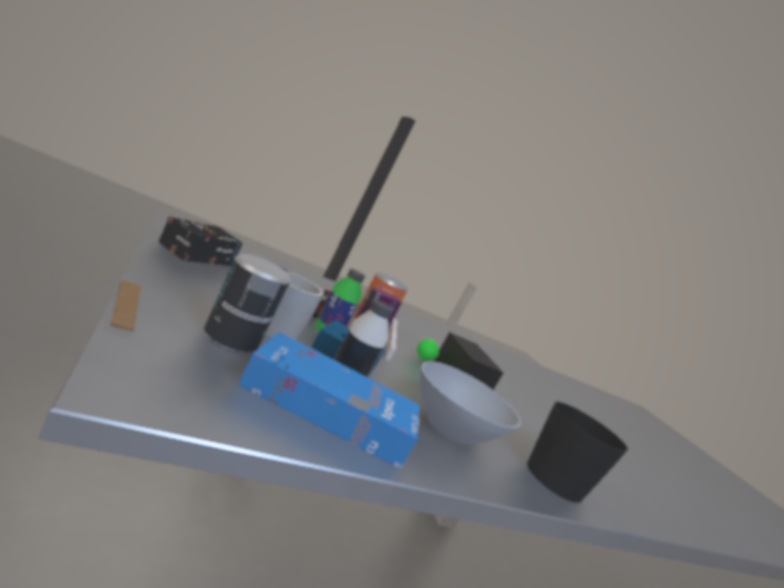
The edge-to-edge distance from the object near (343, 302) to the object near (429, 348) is 7 in.
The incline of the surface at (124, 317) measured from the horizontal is 1°.
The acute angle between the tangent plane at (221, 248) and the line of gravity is 1°.
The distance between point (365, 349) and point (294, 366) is 5 in.
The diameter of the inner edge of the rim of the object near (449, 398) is 6 in.
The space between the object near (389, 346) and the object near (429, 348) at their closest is 2 in.
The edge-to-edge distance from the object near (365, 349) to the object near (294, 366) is 1 in.
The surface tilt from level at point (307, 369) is 1°.
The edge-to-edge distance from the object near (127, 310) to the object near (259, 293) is 3 in.
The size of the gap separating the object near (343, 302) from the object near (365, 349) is 5 in.
